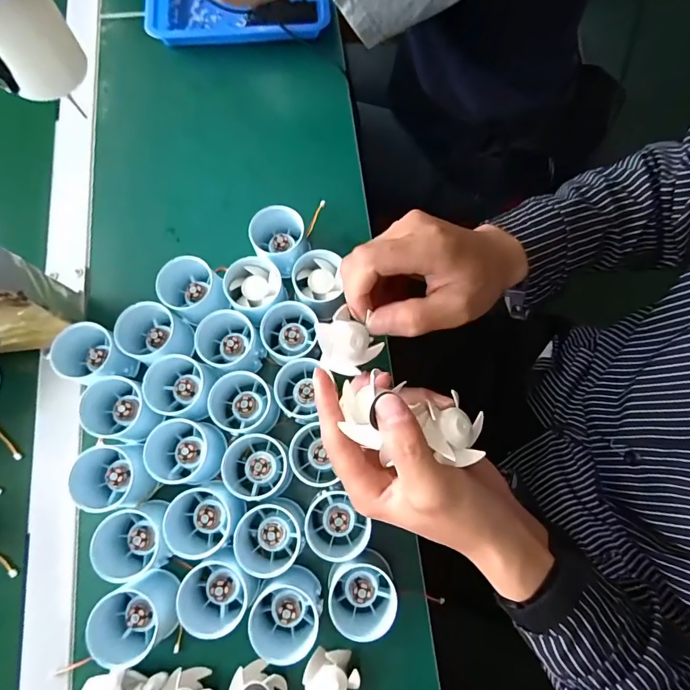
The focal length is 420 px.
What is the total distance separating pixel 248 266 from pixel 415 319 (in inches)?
7.74

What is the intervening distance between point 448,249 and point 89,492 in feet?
1.144

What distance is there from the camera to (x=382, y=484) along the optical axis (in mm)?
263

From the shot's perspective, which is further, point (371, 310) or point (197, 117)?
point (197, 117)

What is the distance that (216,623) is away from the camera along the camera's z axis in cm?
32.5

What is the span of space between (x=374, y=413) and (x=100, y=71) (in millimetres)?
533

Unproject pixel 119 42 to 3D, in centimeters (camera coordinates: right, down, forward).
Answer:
(-27.5, -36.9, 50.8)

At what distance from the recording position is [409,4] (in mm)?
390

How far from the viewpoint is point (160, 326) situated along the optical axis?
0.401 m

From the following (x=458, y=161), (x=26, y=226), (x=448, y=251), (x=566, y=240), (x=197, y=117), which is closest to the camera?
(x=448, y=251)

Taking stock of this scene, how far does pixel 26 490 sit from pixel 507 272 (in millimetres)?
460

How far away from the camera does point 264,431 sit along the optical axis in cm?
38.6

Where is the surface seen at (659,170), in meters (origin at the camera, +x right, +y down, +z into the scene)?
(0.271, -0.150, 0.352)

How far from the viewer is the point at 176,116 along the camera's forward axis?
50.1cm

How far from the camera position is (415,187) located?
2.181 ft

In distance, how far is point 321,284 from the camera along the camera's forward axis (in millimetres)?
391

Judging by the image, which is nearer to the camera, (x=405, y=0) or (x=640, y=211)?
(x=640, y=211)

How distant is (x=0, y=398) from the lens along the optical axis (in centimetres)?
41.2

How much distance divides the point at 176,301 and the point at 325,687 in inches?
14.07

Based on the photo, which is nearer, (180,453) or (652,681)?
(652,681)

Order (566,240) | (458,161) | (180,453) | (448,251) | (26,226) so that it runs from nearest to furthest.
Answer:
1. (448,251)
2. (566,240)
3. (180,453)
4. (458,161)
5. (26,226)

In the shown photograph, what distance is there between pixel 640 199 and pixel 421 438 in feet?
0.977

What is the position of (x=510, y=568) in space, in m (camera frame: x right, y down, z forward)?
(0.103, 0.139, 0.258)
